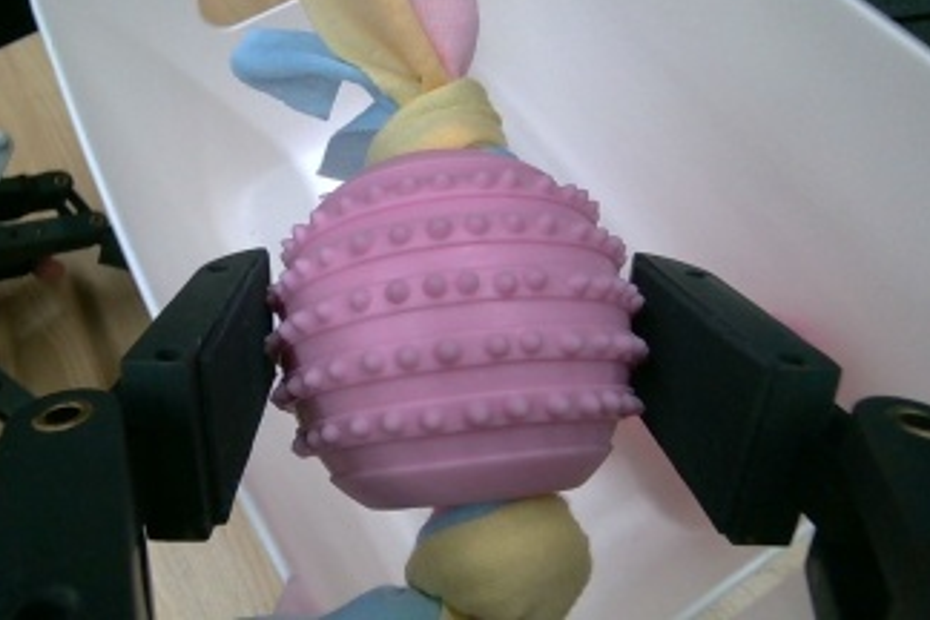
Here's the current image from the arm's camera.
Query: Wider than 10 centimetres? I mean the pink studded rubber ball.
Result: No.
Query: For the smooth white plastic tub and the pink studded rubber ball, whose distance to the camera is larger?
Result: The smooth white plastic tub is further away.
